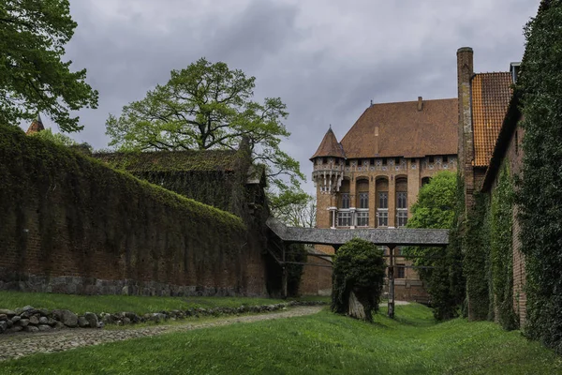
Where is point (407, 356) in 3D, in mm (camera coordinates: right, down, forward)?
(2957, 3939, 14055)

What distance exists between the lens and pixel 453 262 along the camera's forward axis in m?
30.3

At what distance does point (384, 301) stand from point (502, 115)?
22085 mm

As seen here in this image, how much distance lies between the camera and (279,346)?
37.8 feet

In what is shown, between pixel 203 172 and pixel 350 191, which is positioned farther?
pixel 350 191

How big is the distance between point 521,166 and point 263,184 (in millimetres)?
23895

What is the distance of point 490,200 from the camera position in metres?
23.0

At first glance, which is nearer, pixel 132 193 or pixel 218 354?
pixel 218 354

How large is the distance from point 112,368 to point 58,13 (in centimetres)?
1428

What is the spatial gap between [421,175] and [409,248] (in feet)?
64.2

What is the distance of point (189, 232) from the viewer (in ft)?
85.5

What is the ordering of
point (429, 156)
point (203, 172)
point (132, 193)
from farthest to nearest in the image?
1. point (429, 156)
2. point (203, 172)
3. point (132, 193)

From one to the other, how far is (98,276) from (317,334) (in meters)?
7.39

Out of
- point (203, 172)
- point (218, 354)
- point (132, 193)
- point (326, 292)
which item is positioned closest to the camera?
point (218, 354)

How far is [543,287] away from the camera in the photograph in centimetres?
1066

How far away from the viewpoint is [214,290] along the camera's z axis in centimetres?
2877

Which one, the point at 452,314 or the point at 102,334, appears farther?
the point at 452,314

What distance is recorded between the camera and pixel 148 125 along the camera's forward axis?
41.0 m

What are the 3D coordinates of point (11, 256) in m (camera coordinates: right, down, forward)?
(-6.51, 1.67, 14.59)

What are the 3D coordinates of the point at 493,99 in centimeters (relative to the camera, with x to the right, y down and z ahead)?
(991, -409, 2817)

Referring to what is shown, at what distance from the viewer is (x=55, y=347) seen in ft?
29.8

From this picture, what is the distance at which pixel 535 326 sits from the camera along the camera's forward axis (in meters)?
11.5

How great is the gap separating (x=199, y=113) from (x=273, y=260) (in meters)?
11.6
